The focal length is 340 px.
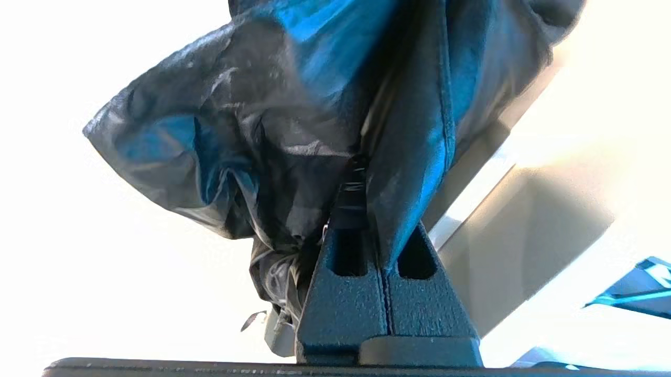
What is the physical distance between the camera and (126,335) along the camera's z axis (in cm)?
33.2

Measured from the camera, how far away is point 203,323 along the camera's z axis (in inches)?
13.14

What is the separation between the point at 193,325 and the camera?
0.332m
